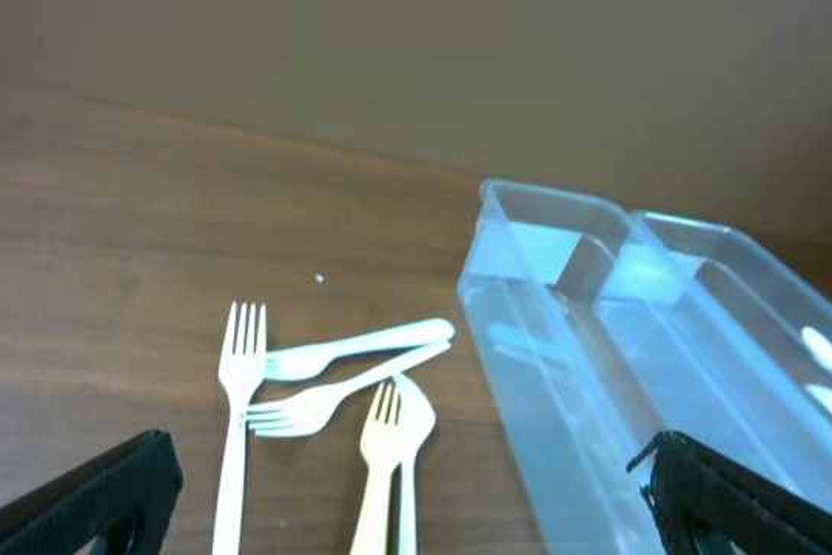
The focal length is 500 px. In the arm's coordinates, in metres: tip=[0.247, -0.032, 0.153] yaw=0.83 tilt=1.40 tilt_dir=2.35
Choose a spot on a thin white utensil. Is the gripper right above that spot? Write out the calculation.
Thin white utensil: at (298, 363)
Going straight down, the gripper lands: below the image
Error right in the image ~ -0.030 m
Error up in the image ~ 0.168 m
Image right, in the arm's axes = (cos(yaw), sin(yaw)) = (cos(0.83), sin(0.83)) = (0.675, 0.738)
Image up, in the arm's axes = (-sin(yaw), cos(yaw)) = (-0.738, 0.675)
Move = error right * image right + error up * image up = -0.030 * (0.675, 0.738) + 0.168 * (-0.738, 0.675) = (-0.144, 0.091) m
New position = tip + move = (0.247, -0.032) + (-0.144, 0.091) = (0.103, 0.059) m
Distance to move = sqrt((-0.144)**2 + 0.091**2) = 0.170 m
Lined up (within 0.02 m)? 0.170 >= 0.02, so no
